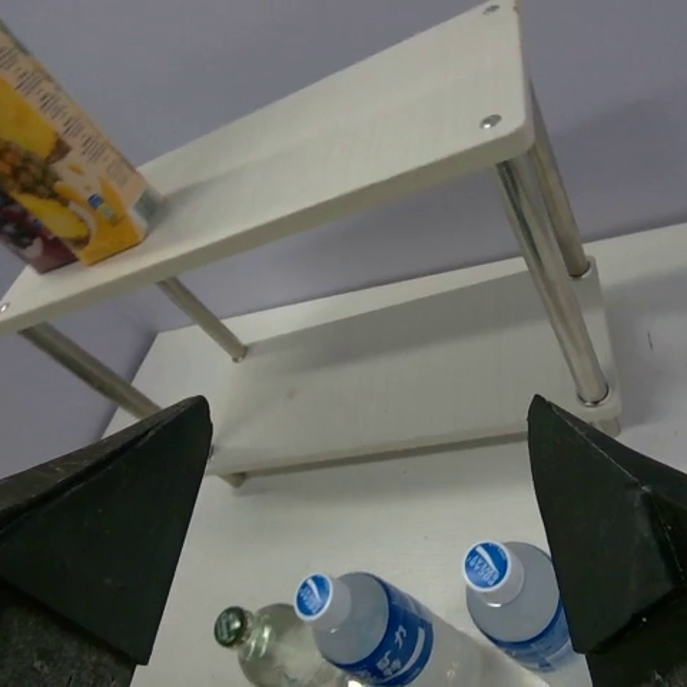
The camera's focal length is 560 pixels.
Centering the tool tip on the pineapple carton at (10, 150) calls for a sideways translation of 0.26 m left.
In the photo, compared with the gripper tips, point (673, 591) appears lower.
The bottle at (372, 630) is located 0.27 m from the end effector's fingertips.
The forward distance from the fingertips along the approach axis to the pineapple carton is 0.26 m.
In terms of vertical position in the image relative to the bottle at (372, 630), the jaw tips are further up.
